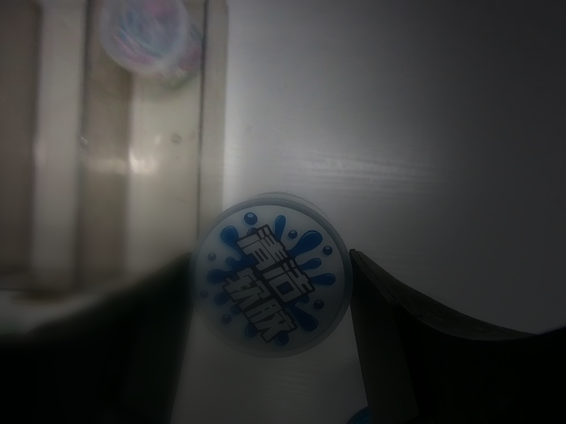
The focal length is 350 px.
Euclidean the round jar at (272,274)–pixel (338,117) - 18 cm
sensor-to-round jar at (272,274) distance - 13 cm
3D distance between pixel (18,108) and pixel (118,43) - 12 cm
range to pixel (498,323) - 26 cm
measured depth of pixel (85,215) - 27 cm
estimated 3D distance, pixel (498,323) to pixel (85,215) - 33 cm
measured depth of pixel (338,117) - 27 cm
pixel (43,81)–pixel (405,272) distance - 33 cm
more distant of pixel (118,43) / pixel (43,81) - Pixel (43,81)
